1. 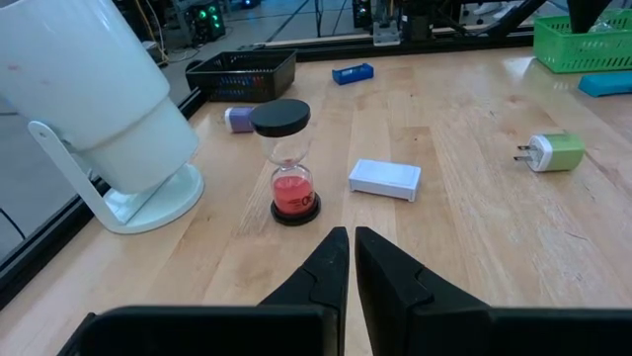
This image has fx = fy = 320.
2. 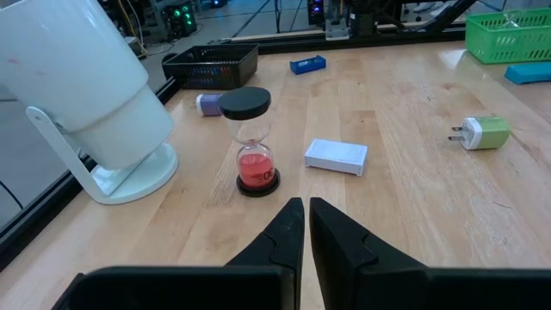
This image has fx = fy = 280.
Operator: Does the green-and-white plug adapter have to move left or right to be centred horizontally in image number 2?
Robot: left
